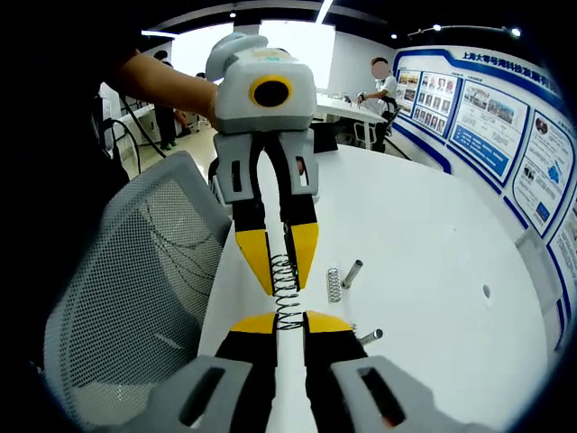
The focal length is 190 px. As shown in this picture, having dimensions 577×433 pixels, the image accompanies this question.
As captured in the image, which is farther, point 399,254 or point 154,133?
point 154,133

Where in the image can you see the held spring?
[286,290]

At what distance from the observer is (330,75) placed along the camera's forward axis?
3.25 metres

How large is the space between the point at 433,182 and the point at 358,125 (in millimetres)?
1763

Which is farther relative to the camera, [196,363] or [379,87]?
[379,87]

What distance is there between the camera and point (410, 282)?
279 mm

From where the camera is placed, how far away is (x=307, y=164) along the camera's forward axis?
14.5 cm

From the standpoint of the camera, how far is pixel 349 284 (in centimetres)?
26.4

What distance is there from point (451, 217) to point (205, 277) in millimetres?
679

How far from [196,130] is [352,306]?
13.912ft

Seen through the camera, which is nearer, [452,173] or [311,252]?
[311,252]

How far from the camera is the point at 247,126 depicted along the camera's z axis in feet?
0.43

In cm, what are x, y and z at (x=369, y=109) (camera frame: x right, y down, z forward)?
(113.4, -166.8, 226.6)

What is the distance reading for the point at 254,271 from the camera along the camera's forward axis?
13.1 cm

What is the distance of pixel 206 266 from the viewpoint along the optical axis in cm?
29.4

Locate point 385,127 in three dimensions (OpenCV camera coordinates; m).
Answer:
(1.233, -1.263, 2.065)

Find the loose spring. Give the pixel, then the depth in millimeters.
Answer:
(334,284), 266 millimeters

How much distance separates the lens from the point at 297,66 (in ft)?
0.30

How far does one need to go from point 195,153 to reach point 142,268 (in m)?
2.77
